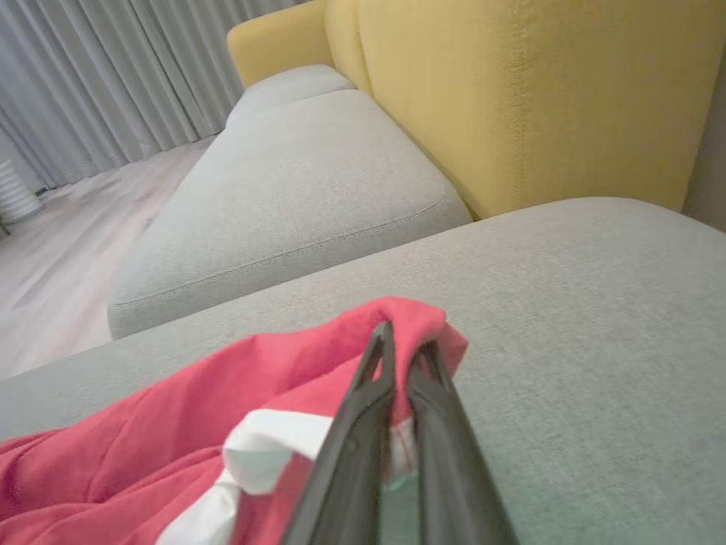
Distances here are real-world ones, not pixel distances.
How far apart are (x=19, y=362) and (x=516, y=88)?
151.0 centimetres

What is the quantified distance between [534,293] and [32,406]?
1.379 ft

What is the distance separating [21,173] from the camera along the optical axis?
317.6cm

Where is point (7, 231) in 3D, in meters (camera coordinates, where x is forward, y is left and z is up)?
(2.505, 2.247, 0.259)

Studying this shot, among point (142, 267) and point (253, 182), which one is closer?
point (142, 267)

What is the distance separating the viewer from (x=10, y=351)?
1.25 meters

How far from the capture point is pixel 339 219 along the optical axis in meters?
0.53

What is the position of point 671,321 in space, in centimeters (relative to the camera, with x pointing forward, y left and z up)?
(21.3, -19.4, -3.0)

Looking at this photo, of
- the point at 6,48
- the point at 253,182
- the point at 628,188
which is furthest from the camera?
the point at 6,48

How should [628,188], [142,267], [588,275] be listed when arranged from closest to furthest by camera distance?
[588,275], [628,188], [142,267]

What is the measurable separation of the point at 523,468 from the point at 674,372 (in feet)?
0.34

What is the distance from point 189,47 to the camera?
3.07 m

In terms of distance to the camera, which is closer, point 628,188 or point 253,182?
point 628,188

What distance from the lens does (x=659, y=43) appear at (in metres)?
0.40

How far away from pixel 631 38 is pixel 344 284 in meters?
0.42

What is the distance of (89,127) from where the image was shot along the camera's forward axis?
322.2cm

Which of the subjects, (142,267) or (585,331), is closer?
(585,331)

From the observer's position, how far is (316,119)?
101.4cm

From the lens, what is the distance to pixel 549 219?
361mm

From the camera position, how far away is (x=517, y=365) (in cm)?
21.4

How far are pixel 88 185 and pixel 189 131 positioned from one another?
2.901 ft

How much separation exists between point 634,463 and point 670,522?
0.03 m

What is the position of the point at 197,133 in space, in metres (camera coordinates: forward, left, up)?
(3.364, 1.394, 1.166)
